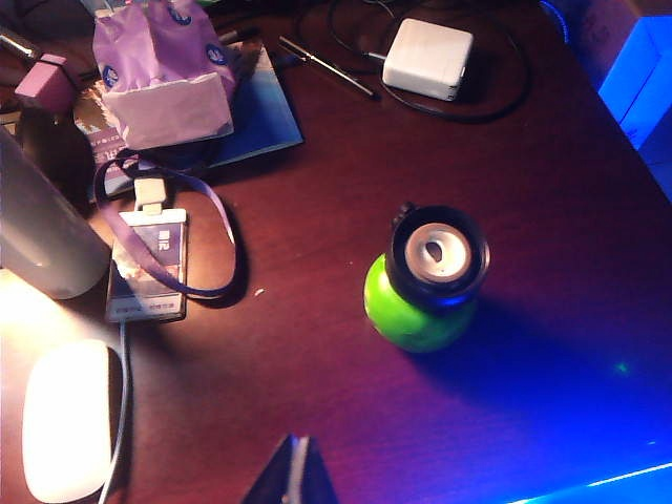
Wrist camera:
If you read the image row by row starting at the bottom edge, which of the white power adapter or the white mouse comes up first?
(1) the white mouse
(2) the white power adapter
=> 1
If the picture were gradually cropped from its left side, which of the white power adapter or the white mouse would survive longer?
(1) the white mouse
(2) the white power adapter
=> 2
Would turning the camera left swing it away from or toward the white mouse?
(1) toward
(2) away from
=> 1
